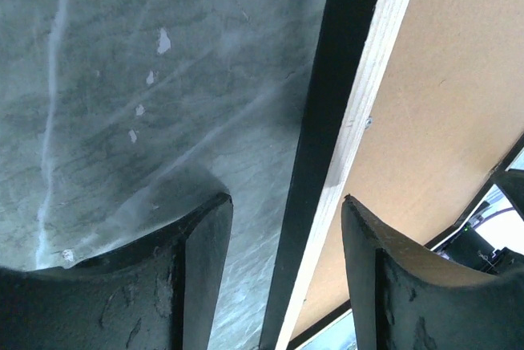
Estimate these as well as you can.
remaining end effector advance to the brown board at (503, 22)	9.6cm.
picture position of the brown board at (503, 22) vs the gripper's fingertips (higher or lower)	Higher.
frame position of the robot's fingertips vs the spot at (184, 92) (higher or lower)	Lower.
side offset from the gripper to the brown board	Right 11.7cm.
